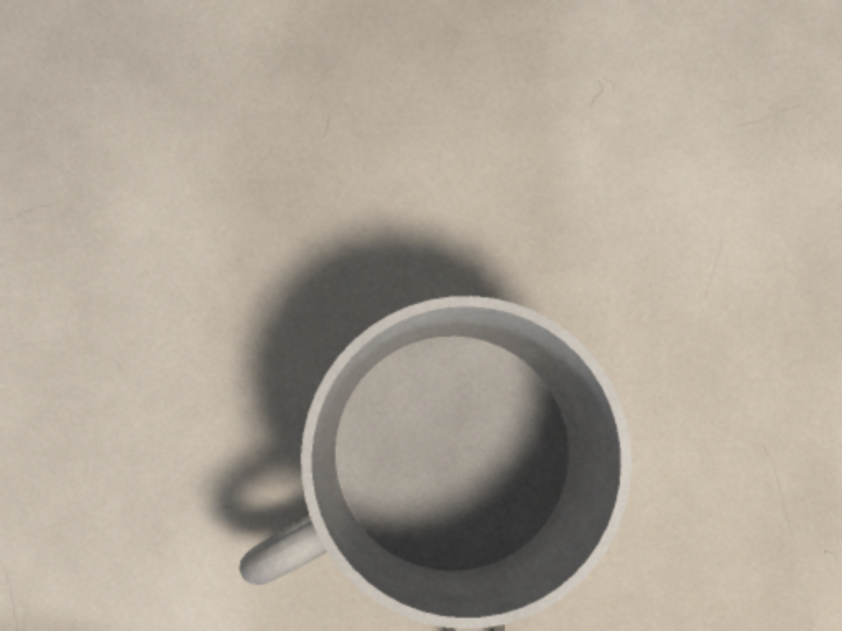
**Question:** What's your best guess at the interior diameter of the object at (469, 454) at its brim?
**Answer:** 82 mm

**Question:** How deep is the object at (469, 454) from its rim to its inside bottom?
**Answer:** 90 mm

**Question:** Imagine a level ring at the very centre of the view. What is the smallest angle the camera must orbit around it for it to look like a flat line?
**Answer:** 85 deg

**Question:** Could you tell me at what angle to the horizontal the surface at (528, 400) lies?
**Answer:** 0 deg

